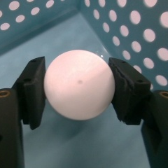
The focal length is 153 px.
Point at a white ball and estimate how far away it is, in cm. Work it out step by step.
Location: (79, 84)
Endpoints: (79, 50), (79, 120)
Size in the image = 120 - 50 = 70 px
Physical size ≈ 4.1 cm
Depth = focal length · physical size / size in the image = 153 · 4.1 / 70 = 9.0 cm
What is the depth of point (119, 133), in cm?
13.3
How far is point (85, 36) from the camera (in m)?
0.151
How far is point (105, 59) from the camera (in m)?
0.147
